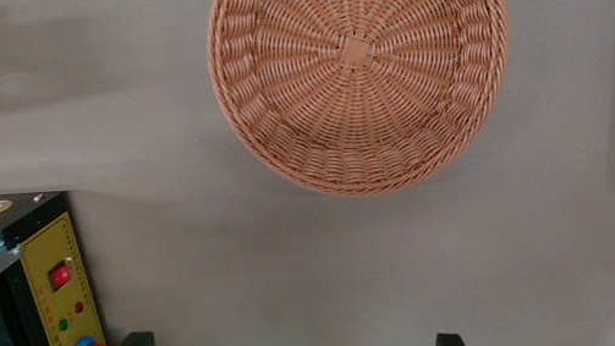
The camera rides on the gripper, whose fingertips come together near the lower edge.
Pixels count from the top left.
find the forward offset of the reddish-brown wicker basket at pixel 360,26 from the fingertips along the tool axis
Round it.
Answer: That'd be 14 in.
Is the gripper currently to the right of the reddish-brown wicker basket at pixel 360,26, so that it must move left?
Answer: No
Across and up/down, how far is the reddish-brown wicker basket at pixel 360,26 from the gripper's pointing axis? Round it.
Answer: Move 2 in to the right and 6 in up.
